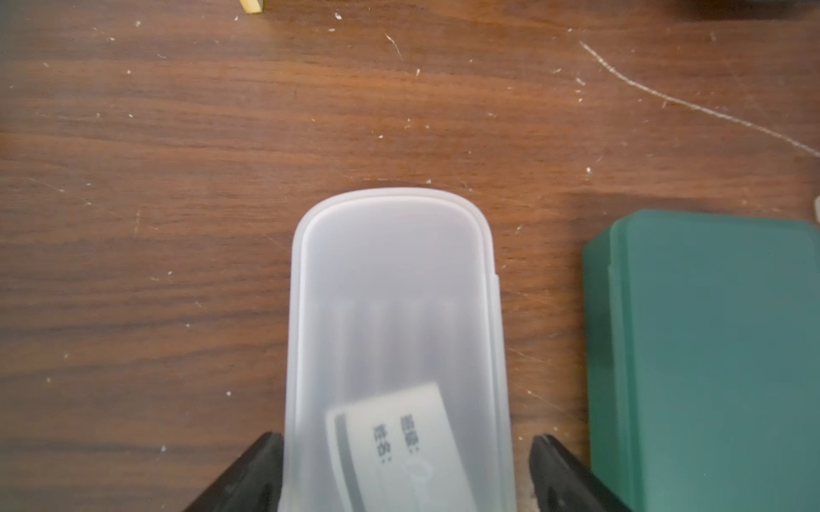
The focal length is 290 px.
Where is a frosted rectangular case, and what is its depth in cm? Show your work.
Location: (397, 340)
Edges: (288, 350), (503, 350)
Size in the image = 503 − 288 = 215 px
Physical size ≈ 8.0 cm
Depth = focal length × physical size ÷ size in the image = 290 × 8.0 ÷ 215 = 10.8 cm
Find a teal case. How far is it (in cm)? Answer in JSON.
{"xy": [701, 289], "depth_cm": 9.8}
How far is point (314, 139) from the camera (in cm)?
13.2
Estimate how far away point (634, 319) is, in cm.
9.7
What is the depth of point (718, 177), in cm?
13.0
